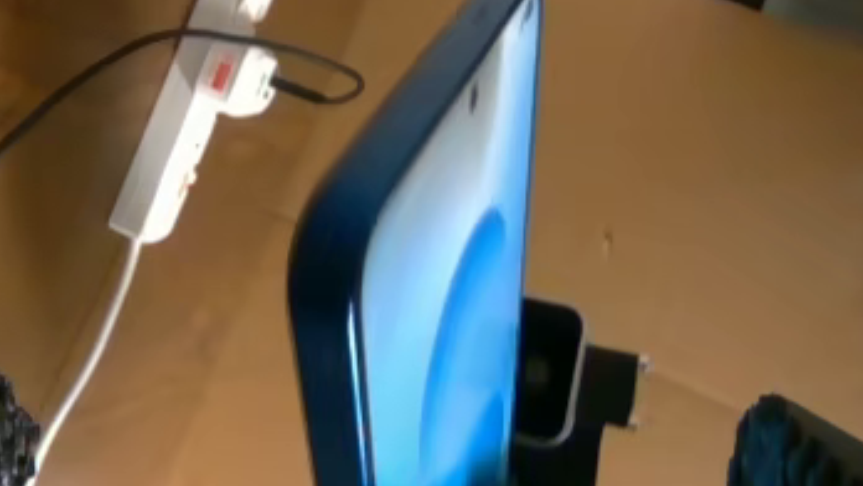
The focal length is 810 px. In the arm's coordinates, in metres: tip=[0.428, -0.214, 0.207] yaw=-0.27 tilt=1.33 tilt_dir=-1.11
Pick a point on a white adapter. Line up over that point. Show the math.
White adapter: at (219, 70)
Spot straight below the gripper: left of the image
Gap right in the image ≈ 0.158 m
Gap up in the image ≈ -0.364 m
Image right, in the arm's axes = (cos(yaw), sin(yaw)) = (cos(-0.27), sin(-0.27)) = (0.964, -0.267)
Image up, in the arm's axes = (-sin(yaw), cos(yaw)) = (0.267, 0.964)
Move = gap right * image right + gap up * image up = 0.158 * (0.964, -0.267) + (-0.364) * (0.267, 0.964) = (0.055, -0.393) m
Target = tip + move = (0.428, -0.214) + (0.055, -0.393) = (0.483, -0.607) m
Length of the move = sqrt(0.055^2 + (-0.393)^2) = 0.397 m
Lined up before the move (within 0.02 m)? 0.397 >= 0.02, so no
